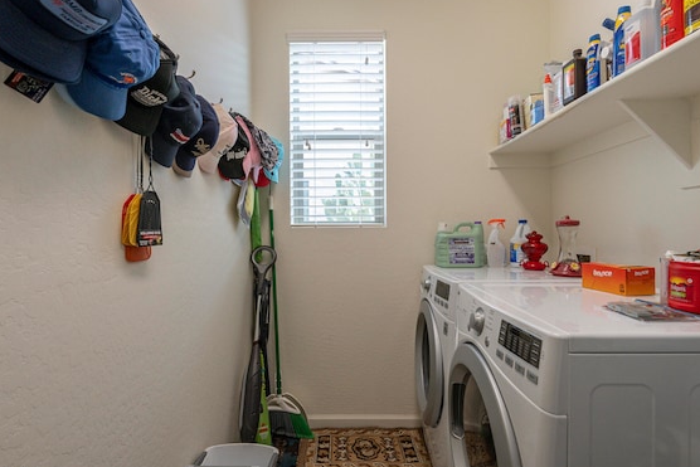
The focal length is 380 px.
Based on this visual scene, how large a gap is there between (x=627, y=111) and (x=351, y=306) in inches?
61.5

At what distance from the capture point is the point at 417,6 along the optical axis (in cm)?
218

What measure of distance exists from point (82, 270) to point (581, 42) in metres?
2.25

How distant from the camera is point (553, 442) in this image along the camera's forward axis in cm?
69

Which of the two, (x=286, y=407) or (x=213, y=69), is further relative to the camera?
(x=286, y=407)

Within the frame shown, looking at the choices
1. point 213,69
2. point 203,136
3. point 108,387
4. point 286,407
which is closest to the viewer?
point 108,387

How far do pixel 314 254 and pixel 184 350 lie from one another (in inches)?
40.7

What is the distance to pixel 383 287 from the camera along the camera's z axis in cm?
220

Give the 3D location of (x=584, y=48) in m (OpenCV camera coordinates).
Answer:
(1.14, -0.90, 1.82)

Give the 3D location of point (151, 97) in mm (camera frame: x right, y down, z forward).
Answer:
(-455, -312, 869)

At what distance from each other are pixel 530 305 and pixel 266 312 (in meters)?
1.38

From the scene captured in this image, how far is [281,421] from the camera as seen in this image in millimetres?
2065

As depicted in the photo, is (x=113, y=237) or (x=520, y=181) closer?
(x=113, y=237)

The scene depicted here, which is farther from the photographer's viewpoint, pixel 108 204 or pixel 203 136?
pixel 203 136

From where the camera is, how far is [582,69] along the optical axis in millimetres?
1373

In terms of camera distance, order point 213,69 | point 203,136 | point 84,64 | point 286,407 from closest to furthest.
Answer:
point 84,64 → point 203,136 → point 213,69 → point 286,407

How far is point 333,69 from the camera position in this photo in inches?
87.4

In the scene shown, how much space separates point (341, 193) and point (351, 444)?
1.39 metres

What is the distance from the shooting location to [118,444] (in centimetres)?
89

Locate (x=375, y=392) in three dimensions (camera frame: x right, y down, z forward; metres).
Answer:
(0.15, 0.93, 2.21)

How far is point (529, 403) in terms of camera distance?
0.74 meters

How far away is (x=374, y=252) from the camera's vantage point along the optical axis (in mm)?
2199

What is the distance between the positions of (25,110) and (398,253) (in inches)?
70.5
